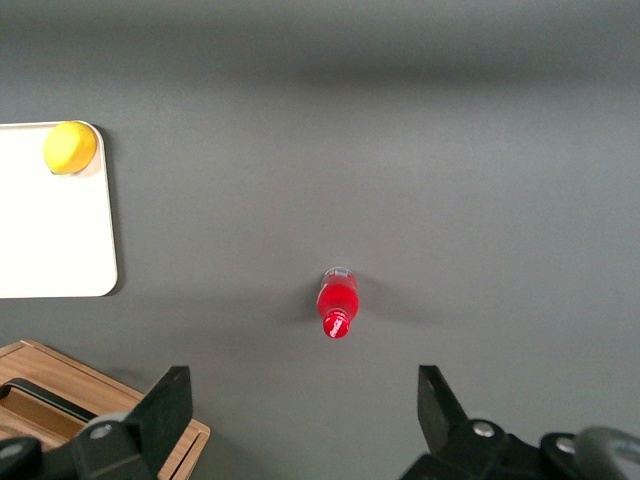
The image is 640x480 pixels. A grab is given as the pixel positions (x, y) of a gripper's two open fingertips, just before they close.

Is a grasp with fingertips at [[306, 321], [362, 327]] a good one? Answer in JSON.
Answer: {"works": true}

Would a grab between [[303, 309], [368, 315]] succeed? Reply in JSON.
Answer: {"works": true}

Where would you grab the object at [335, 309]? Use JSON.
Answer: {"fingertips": [[312, 311], [359, 313]]}

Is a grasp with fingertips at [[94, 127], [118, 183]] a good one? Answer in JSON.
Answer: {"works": false, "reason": "finger_hits_object"}

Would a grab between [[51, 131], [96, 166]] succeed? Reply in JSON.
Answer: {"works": true}

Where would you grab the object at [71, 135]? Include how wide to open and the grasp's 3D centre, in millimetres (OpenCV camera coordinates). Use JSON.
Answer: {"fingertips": [[61, 120], [85, 177]], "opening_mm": 89, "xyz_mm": [-375, -137, 571]}

